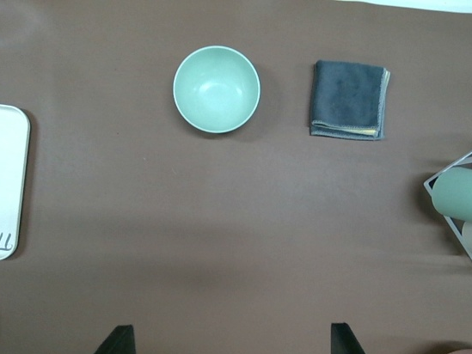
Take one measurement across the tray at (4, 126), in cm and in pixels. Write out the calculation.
Real size ≈ 26.2 cm
Opposite edges: (4, 106), (4, 258)
Size in the image = 258 − 106 = 152 px
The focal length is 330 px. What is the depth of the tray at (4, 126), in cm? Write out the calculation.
Distance = focal length × real size / size in the image = 330 × 26.2 / 152 = 56.9 cm
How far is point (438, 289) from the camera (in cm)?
57.3
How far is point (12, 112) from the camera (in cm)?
56.4
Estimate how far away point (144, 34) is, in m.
0.565
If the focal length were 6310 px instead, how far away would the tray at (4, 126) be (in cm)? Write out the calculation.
Distance = focal length × real size / size in the image = 6310 × 26.2 / 152 = 1087.6 cm
